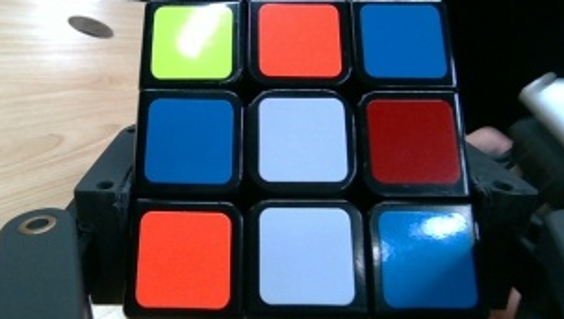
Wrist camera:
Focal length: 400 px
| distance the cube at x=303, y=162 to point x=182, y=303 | 34 millimeters. |
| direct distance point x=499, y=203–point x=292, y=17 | 53 millimeters. |
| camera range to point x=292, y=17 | 85 millimeters. |
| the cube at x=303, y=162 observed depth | 78 millimeters. |
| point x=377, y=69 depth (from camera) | 83 millimeters. |
